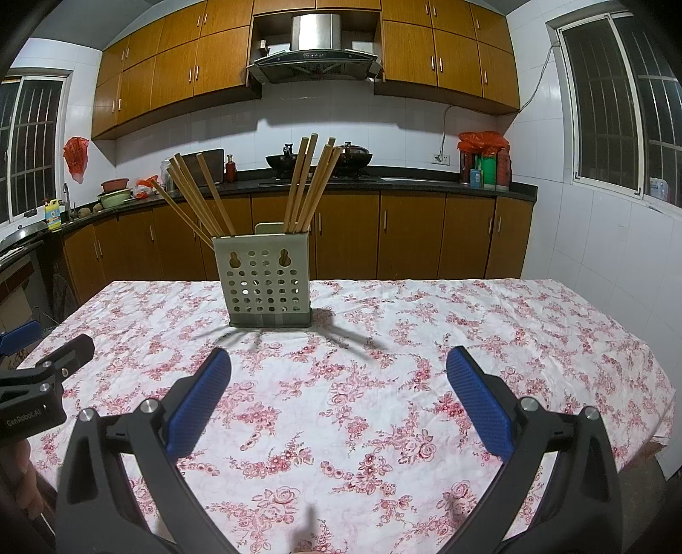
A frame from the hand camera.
The surface at x=153, y=192 lies at roughly 1.8 m from the camera.
In this image, the depth of the surface at x=365, y=172 is roughly 1.9 m.
Measured from the camera, the farther of the surface at x=521, y=223 and the surface at x=348, y=407 is the surface at x=521, y=223.
The surface at x=272, y=185 sits 1.5 m from the camera.
Measured from the camera, the surface at x=131, y=177 is 1.8 m away.
